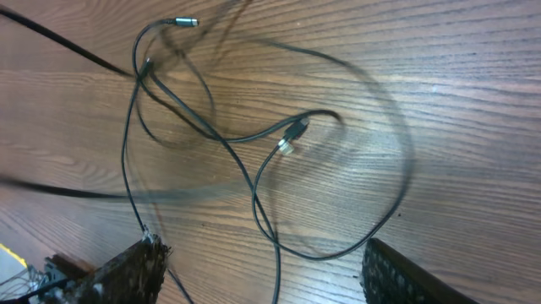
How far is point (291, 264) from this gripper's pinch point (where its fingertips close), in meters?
0.23

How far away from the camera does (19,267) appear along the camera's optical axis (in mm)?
628

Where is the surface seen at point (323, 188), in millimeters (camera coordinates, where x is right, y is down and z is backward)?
(57, 39, -285)

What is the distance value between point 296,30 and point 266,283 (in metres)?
0.29

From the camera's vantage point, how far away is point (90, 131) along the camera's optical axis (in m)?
0.48

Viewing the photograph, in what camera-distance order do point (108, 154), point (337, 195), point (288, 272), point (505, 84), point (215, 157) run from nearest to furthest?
point (505, 84)
point (337, 195)
point (288, 272)
point (215, 157)
point (108, 154)

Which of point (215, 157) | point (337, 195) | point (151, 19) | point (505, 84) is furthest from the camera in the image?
point (151, 19)

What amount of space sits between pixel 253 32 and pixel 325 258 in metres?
0.27

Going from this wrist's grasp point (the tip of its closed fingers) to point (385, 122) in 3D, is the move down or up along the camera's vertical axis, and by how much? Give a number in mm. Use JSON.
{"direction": "up", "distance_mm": 61}

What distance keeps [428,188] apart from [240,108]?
214 millimetres

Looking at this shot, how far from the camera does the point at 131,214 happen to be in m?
0.43

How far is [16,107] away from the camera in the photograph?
2.020 ft

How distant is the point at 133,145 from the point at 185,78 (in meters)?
0.14

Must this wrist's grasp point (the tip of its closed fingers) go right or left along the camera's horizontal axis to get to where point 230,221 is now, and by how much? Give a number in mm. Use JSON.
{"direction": "left", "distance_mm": 47}

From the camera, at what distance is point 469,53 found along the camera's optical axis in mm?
223

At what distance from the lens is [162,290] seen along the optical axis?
1.340 feet

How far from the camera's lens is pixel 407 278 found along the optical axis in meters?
0.07

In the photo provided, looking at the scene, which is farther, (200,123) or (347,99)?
(200,123)

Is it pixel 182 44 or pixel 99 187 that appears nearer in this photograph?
pixel 182 44

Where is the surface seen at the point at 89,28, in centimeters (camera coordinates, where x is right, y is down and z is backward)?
(-31.2, -21.4, -47.4)

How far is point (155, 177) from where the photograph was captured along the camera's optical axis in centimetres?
40.5

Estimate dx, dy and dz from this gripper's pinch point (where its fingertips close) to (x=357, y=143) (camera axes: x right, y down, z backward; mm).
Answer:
(87, -42, -173)

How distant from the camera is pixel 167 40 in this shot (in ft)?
1.26

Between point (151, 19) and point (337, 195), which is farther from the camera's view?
point (151, 19)

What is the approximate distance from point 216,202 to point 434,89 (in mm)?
268

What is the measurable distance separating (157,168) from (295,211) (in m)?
0.22

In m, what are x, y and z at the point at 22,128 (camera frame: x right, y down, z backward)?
(-0.547, -0.049, -0.605)
